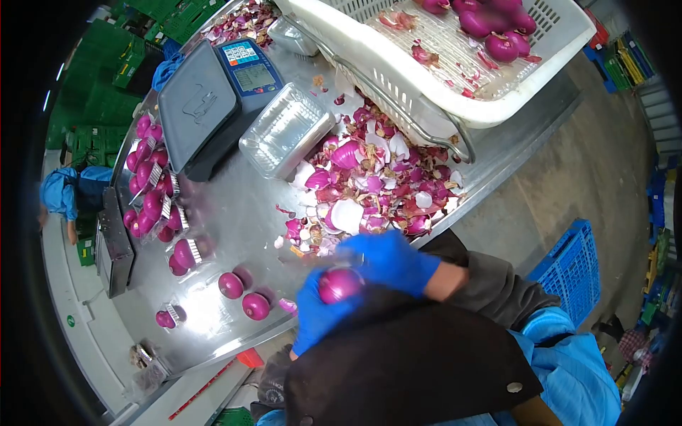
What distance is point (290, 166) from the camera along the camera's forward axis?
1.397 feet

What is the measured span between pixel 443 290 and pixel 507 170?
32.1 cm

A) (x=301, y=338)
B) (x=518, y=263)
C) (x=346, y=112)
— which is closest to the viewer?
(x=301, y=338)

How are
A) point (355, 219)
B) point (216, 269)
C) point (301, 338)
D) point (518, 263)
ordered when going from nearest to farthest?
point (301, 338), point (355, 219), point (216, 269), point (518, 263)

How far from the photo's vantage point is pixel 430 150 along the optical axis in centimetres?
40.8

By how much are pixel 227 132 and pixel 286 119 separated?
0.143m

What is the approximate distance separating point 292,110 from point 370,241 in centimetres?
33.3

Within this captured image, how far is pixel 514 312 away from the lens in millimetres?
216

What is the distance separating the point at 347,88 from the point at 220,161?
0.424 metres

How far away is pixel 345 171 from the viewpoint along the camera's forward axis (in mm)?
410

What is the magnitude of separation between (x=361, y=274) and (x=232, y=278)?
374 mm

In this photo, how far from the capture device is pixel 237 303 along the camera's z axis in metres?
0.541

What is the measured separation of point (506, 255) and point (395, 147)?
5.039 feet

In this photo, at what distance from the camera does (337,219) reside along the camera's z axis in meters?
0.411

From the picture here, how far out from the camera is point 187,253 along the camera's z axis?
48.4 cm

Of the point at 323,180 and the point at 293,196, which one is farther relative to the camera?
the point at 293,196

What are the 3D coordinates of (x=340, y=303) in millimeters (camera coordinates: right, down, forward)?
(-26, 123, 285)

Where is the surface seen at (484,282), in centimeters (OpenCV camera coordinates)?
(16.3, 8.9, 24.3)

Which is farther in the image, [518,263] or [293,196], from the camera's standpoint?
[518,263]

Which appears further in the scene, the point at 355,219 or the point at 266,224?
the point at 266,224

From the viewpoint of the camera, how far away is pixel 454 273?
11.35 inches

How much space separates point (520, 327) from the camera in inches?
7.98

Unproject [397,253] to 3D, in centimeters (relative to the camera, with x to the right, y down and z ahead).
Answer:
(4.9, 5.0, 28.0)
